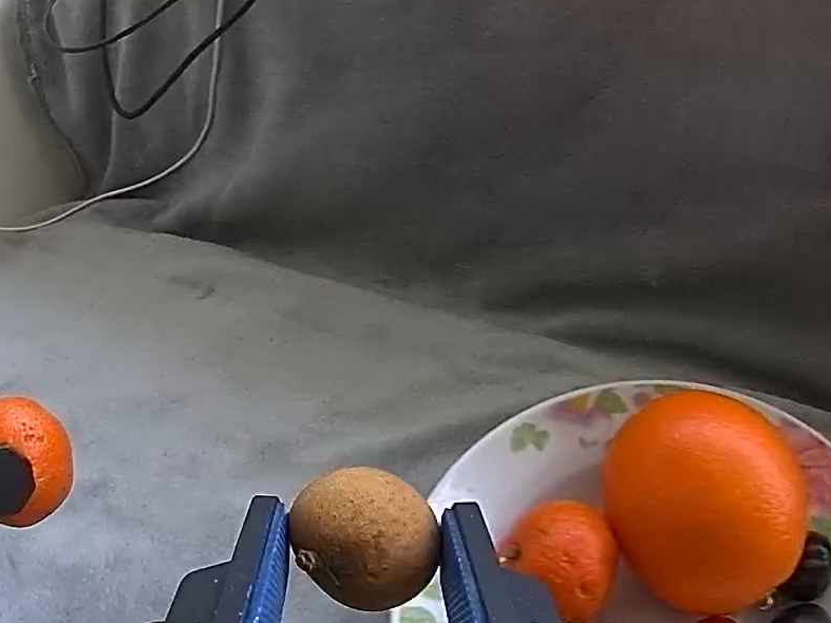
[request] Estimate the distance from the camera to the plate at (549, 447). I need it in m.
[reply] 0.226 meters.
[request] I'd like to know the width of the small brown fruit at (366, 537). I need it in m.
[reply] 0.029 meters.
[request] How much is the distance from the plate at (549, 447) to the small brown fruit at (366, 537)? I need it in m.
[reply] 0.133 meters.
